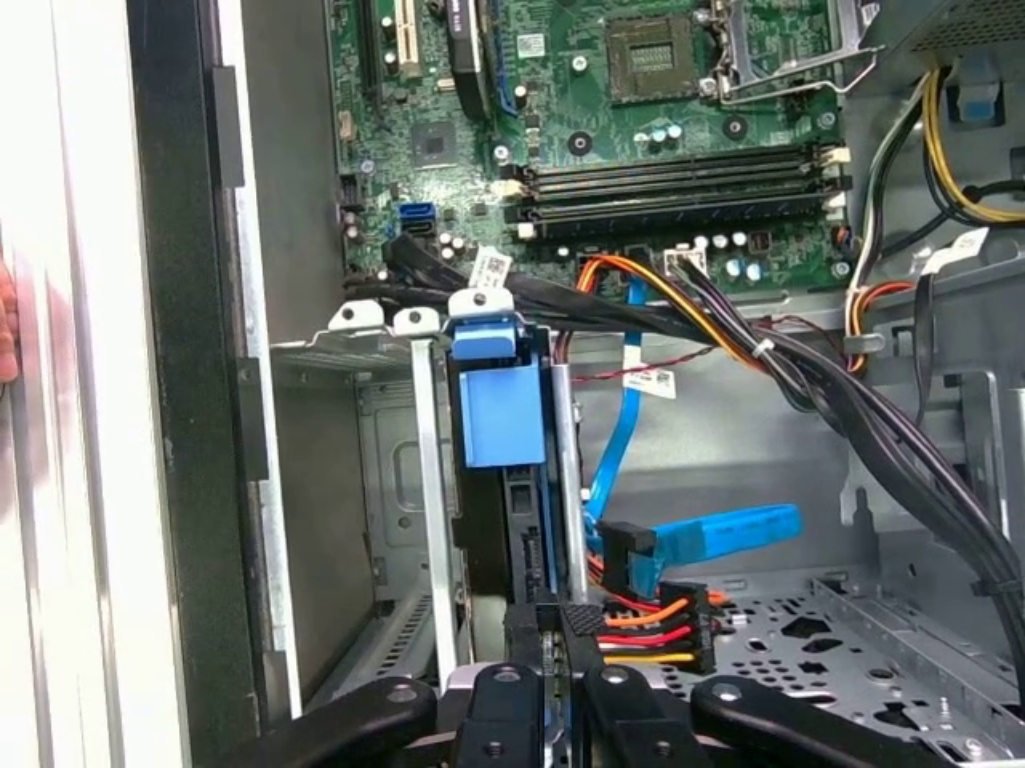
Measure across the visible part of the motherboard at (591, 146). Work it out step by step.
Actual span: about 23.7 cm
Endpoints: (338, 146), (841, 146)
Span in the image = 841 - 338 = 503 px
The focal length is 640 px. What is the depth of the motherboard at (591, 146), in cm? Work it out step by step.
Depth = focal length * actual span / span in the image = 640 * 23.7 / 503 = 30.2 cm
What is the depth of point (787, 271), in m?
0.303
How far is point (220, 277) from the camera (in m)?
0.159
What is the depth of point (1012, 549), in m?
0.187
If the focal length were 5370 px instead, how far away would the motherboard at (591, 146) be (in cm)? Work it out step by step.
Depth = focal length * actual span / span in the image = 5370 * 23.7 / 503 = 253.0 cm
